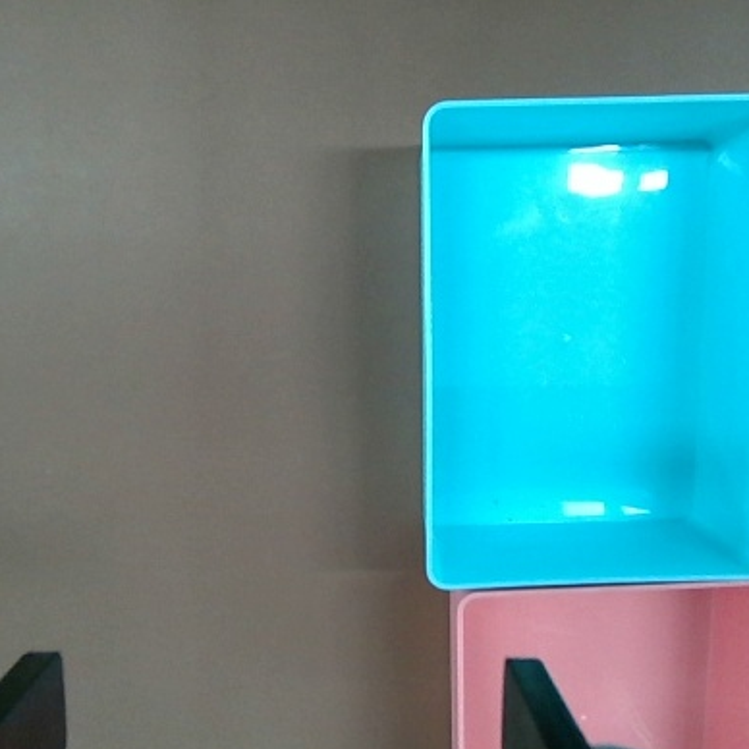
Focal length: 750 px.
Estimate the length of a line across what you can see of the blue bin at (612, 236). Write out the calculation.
Actual size ≈ 32.0 cm
Edges: (614, 99), (614, 582)
Size in the image = 582 − 99 = 483 px
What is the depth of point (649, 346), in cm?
58.2
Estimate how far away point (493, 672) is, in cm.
62.4
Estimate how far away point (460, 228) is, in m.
0.57
